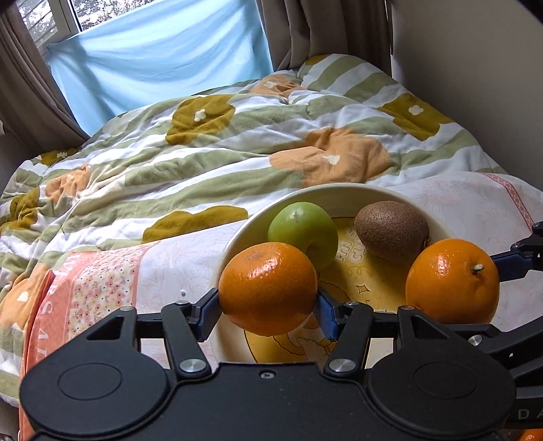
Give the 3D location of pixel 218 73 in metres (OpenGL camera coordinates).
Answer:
(-0.261, 0.856, -1.124)

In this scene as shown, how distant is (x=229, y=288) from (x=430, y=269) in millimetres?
109

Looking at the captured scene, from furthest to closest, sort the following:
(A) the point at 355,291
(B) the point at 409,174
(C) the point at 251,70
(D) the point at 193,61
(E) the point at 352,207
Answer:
(C) the point at 251,70, (D) the point at 193,61, (B) the point at 409,174, (E) the point at 352,207, (A) the point at 355,291

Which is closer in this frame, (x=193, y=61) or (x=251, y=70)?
(x=193, y=61)

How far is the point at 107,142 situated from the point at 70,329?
0.994 metres

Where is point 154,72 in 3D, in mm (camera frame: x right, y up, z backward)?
(-600, 862, -1040)

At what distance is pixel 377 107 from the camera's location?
2.336 feet

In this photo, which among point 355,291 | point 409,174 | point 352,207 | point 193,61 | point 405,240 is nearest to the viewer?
point 405,240

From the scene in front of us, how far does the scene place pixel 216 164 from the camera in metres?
0.634

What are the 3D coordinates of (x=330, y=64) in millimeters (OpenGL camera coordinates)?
(244, 667, -804)

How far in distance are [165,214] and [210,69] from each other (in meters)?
0.974

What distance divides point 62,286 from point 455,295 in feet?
1.302

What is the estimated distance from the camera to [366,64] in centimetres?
75.2

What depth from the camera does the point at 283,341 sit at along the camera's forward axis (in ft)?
0.568

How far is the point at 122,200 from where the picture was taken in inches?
25.30

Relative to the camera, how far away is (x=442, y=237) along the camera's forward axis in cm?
17.1

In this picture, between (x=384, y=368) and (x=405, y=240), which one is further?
(x=405, y=240)

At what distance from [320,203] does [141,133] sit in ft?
2.981

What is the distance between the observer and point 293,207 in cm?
18.9

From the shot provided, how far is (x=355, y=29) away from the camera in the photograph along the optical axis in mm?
844

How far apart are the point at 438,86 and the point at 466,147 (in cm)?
53.5

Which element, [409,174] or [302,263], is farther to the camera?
[409,174]

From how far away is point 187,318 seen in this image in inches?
4.09
